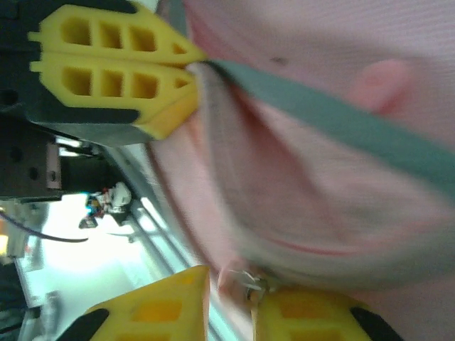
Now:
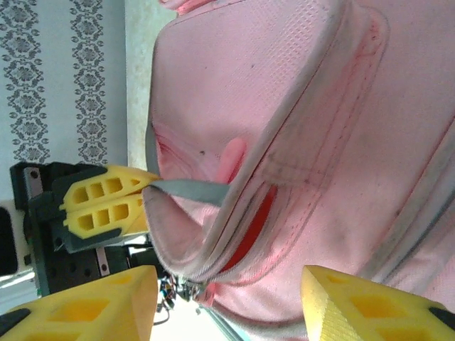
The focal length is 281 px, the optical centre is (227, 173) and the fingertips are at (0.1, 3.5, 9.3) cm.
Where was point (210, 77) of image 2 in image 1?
out of view
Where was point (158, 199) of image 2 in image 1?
[224, 93]
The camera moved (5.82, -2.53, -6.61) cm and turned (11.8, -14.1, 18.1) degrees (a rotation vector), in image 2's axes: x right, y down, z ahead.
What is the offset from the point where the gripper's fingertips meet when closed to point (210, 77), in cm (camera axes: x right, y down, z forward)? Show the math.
Match in image 1: out of view, so can't triangulate
Estimated depth ≈ 17.3 cm
Right of the camera = (x − centre x) × depth / focal length = (210 − 227) × 17.3 / 281 = -1.0 cm
Down from the camera = (y − centre y) × depth / focal length = (77 − 173) × 17.3 / 281 = -5.9 cm
From the fingertips = (right, down, depth) − fingertips = (-1.0, -5.9, 17.3) − (0.1, 3.5, 9.3) = (-1.1, -9.4, 8.0) cm
Between the fingers? no
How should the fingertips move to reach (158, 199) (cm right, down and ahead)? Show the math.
Match in image 1: (224, 93)
Lens distortion: small
Corrected for the turn = (224, 93) rotated by (-11.8, 14.1, -18.1) degrees = (277, 145)
Shift in x = 277 − 158 = 119 px
Pixels from centre = 277 − 227 = 50 px
Depth = (focal length × move right − pixels from centre × move ahead) / shift = (281 × 5.82 − 50 × (-6.61)) / 119 = (1635.42 − (-330.5)) / 119 = 1965.92 / 119 = 16.5 cm
Right of the camera = (x − centre x) × depth / focal length = (158 − 227) × 16.5 / 281 = -4.1 cm
Down from the camera = (y − centre y) × depth / focal length = (199 − 173) × 16.5 / 281 = 1.5 cm
From the fingertips = (right, down, depth) − fingertips = (-4.1, 1.5, 16.5) − (0.1, 3.5, 9.3) = (-4.2, -2.0, 7.2) cm
Between the fingers? no
